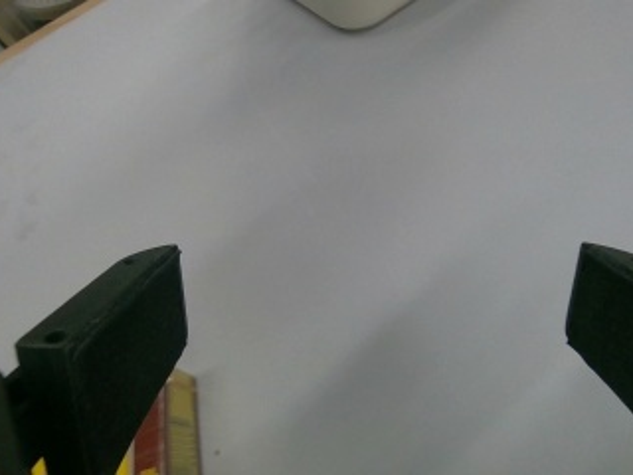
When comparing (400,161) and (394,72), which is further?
(394,72)

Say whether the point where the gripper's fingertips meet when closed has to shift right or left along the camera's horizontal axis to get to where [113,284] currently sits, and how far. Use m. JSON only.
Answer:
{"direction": "left", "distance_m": 0.050}

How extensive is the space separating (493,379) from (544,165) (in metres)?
0.09

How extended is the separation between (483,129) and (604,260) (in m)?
0.12

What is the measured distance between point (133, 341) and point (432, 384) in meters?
0.10

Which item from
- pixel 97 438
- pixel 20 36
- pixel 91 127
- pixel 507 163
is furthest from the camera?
pixel 20 36

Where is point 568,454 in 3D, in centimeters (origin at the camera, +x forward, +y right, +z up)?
(12.2, 7.3, -6.3)

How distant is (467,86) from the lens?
20.0 centimetres

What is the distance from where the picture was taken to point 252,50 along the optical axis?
256 mm

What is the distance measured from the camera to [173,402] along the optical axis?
139mm

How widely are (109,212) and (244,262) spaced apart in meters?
0.09

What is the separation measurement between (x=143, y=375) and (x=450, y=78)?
190 mm

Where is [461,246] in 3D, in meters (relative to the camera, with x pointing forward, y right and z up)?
(0.162, 0.055, -0.003)

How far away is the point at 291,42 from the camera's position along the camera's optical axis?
25.0cm

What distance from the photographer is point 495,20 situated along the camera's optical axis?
21.7cm

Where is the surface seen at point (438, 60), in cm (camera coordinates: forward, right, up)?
(21.4, 6.1, 8.9)

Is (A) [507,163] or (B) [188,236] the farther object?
(B) [188,236]

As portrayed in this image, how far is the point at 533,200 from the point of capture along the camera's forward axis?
164mm

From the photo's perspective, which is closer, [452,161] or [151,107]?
[452,161]

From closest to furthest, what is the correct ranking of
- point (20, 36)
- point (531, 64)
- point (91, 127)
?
point (531, 64) → point (91, 127) → point (20, 36)

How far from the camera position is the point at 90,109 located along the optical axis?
0.877 feet

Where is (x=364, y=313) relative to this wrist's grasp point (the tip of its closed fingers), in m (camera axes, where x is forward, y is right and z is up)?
(0.046, 0.005, -0.022)

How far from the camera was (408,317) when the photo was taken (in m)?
0.15

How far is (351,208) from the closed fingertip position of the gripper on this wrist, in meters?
0.07

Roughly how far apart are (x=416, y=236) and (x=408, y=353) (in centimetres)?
4.6

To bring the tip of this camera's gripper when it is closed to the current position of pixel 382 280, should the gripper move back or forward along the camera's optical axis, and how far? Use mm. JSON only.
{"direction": "forward", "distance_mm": 51}

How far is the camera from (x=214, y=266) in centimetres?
18.6
